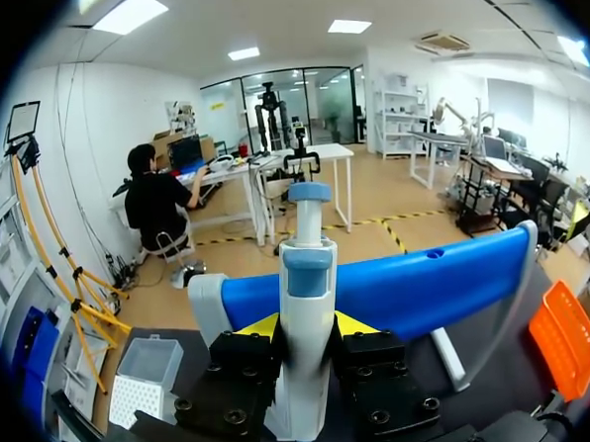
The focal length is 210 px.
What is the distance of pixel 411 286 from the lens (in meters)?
0.106

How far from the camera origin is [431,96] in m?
3.453

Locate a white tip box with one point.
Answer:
(144, 378)

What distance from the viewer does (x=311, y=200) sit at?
8.8cm

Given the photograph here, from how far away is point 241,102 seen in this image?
464.5 cm

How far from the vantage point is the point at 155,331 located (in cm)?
35.1

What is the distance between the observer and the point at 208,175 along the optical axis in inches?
60.04

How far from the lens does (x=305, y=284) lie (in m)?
0.078

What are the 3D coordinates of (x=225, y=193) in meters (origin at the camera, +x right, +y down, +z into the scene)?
(-1.125, -0.456, 3.251)

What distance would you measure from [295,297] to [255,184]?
61.94 inches

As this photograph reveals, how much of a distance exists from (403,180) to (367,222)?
4.696 feet

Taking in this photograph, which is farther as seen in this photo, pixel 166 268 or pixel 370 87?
pixel 370 87

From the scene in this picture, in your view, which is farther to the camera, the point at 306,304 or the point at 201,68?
the point at 201,68

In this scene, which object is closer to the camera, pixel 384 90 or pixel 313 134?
pixel 384 90

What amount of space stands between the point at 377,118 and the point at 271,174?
264.6 cm

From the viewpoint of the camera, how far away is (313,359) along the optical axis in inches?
3.32

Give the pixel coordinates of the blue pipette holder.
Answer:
[423,290]

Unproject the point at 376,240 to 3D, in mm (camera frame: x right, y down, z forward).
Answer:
(714, 168, 1738)

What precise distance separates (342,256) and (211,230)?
4.928 feet
